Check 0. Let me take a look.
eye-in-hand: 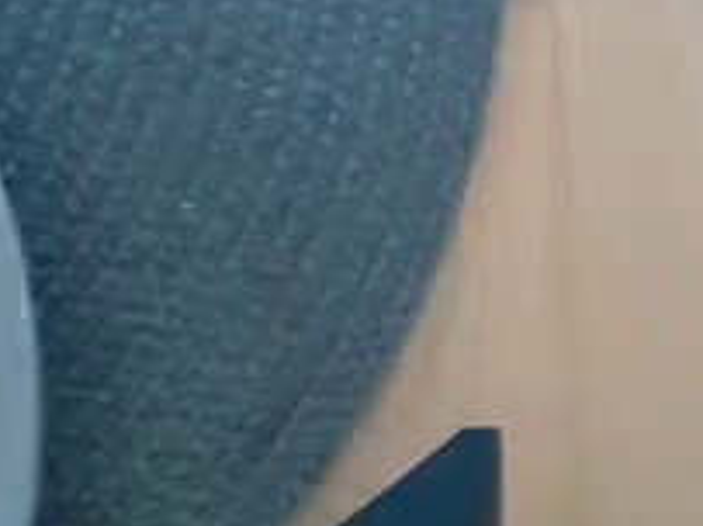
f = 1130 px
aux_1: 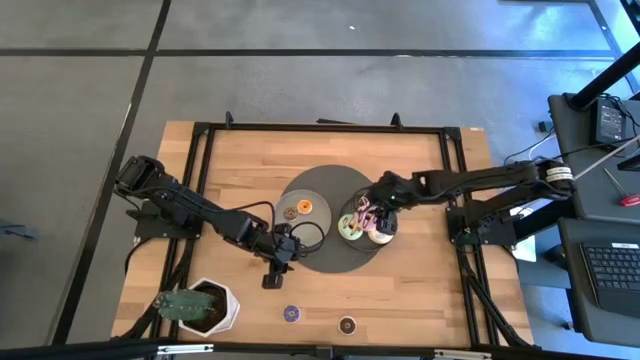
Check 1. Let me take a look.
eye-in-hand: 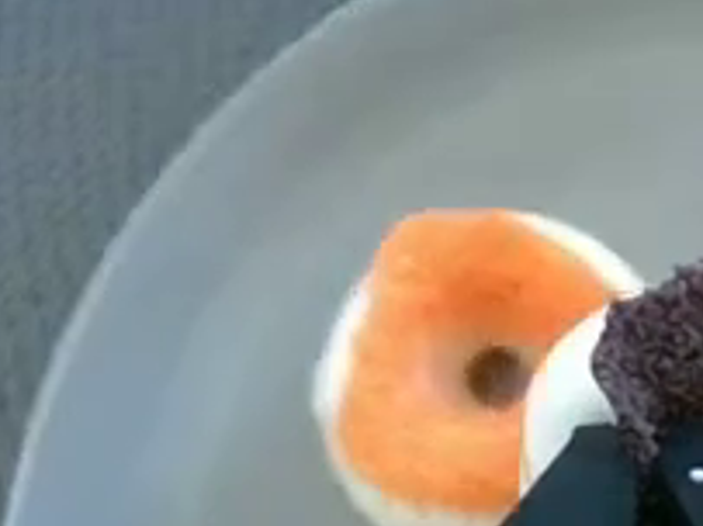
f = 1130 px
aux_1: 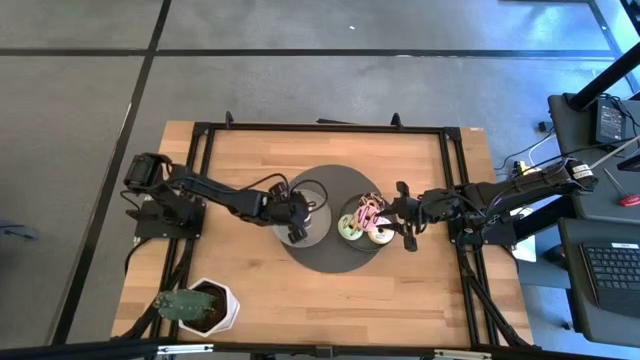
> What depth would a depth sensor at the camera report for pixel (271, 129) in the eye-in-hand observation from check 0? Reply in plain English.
Around 0.19 m.
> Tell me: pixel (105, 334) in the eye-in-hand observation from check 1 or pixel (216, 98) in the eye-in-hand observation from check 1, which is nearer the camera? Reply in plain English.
Pixel (105, 334) in the eye-in-hand observation from check 1 is closer to the camera.
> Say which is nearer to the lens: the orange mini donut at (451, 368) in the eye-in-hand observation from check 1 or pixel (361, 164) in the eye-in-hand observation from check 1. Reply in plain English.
I'd say the orange mini donut at (451, 368) in the eye-in-hand observation from check 1.
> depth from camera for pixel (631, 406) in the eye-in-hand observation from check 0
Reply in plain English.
I'd say 0.19 m.
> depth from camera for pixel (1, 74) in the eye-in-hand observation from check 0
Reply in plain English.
0.19 m from the camera.
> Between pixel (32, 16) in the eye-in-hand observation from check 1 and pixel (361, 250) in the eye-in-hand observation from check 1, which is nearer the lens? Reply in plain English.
Pixel (361, 250) in the eye-in-hand observation from check 1 is closest.
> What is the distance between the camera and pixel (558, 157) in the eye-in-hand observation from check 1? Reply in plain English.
I'd say 0.18 m.
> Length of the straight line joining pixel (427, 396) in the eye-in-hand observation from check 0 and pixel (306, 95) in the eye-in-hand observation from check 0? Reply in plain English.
About 0.05 m.
